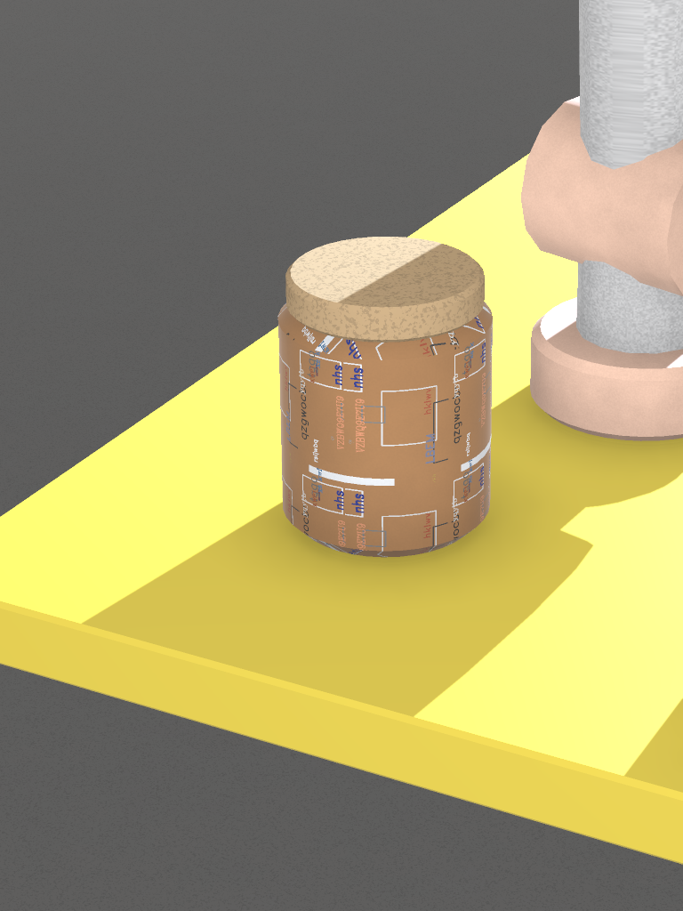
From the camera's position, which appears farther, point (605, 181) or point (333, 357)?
point (605, 181)

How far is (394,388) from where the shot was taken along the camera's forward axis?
1011mm

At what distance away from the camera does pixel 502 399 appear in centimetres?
118.7

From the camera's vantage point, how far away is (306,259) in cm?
104.8

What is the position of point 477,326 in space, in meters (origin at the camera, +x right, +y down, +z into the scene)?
(0.054, -0.051, 1.027)

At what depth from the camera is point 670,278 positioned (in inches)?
43.53

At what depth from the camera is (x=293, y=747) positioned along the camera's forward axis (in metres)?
0.972

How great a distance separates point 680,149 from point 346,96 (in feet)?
9.852

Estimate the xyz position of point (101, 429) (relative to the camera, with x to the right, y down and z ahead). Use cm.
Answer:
(-27.6, -3.0, 297.6)

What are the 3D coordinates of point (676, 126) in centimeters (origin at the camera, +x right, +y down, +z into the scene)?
(14.2, -14.0, 109.9)

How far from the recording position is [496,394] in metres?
1.192

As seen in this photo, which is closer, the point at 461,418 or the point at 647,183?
the point at 461,418

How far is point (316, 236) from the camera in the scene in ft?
11.552

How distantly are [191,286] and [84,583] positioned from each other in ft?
7.695

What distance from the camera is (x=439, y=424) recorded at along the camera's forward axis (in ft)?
3.360

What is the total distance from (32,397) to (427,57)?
4.657ft

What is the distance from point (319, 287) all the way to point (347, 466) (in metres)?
0.072

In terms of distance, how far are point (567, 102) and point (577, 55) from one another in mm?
3153

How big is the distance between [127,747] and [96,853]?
16.8 cm

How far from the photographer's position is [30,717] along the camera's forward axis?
241.1cm

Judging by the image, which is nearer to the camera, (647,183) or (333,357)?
(333,357)
